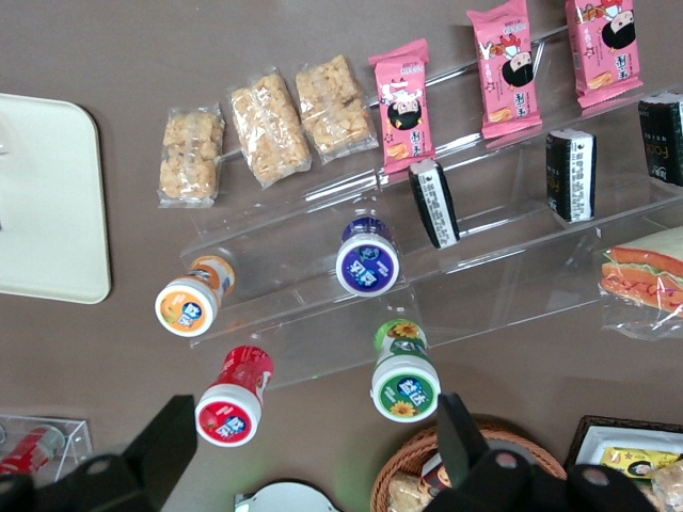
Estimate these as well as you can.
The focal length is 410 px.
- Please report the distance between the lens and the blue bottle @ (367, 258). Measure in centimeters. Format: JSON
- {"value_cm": 35.4}
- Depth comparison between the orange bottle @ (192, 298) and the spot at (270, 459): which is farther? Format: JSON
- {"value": "spot at (270, 459)"}
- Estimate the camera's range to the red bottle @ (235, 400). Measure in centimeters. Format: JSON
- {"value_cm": 34.0}
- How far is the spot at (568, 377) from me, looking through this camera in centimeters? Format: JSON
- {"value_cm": 57.9}
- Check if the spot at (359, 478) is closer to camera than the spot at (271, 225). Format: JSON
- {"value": false}
